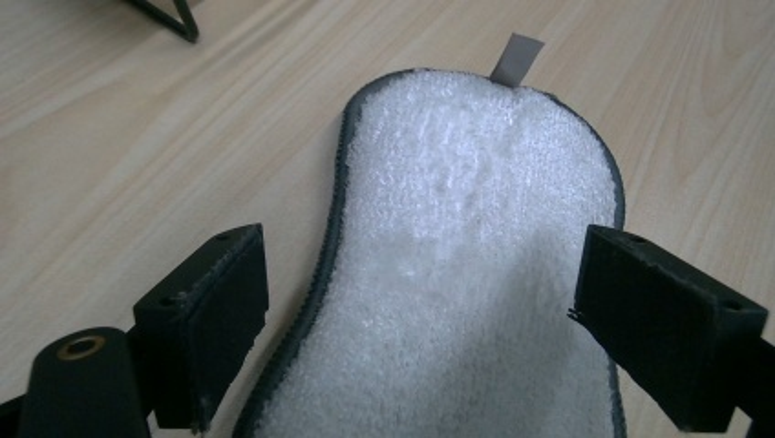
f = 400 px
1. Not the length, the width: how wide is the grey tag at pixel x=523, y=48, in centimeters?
1.1cm
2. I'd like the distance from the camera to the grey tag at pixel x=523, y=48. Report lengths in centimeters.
13.6cm
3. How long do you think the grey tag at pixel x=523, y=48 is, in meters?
0.018m
